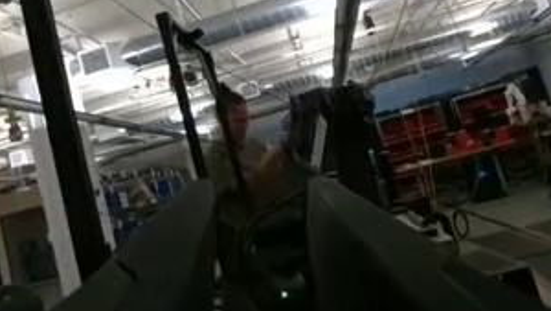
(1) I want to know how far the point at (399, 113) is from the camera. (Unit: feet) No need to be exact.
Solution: Approx. 19 ft
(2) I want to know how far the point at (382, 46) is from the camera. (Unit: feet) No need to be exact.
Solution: Approx. 19 ft
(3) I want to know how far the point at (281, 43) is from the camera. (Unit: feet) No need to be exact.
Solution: Approx. 18 ft
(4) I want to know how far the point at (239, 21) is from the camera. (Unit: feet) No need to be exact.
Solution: Approx. 16 ft
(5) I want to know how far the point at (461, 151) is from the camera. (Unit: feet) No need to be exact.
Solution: Approx. 19 ft
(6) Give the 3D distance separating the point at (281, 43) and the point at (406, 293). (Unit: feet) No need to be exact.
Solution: Approx. 18 ft
